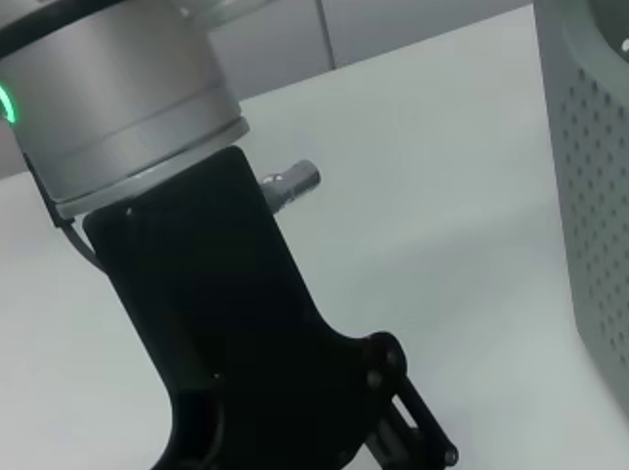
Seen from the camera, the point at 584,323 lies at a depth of 44.3 centimeters.
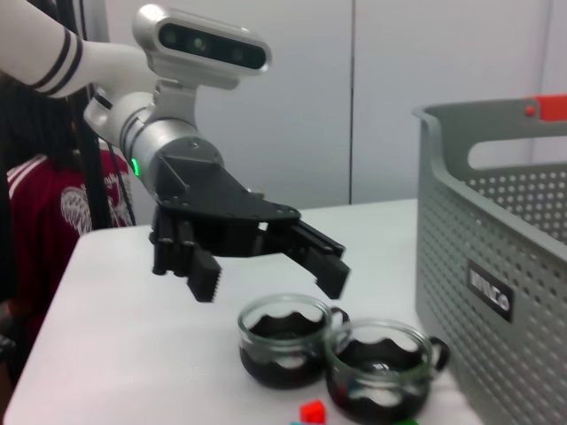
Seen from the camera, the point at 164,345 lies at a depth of 47.3 centimeters.
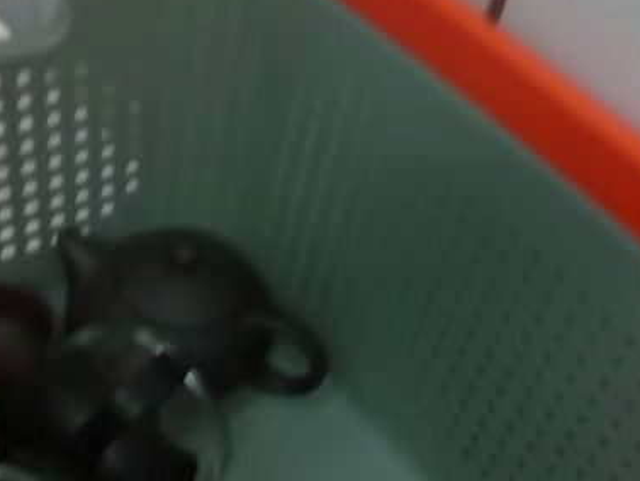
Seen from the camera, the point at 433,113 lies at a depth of 33.1 centimeters.
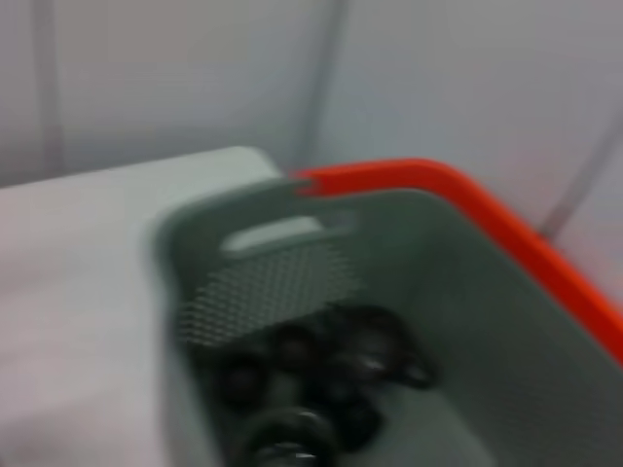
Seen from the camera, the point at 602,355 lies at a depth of 38.2 centimeters.
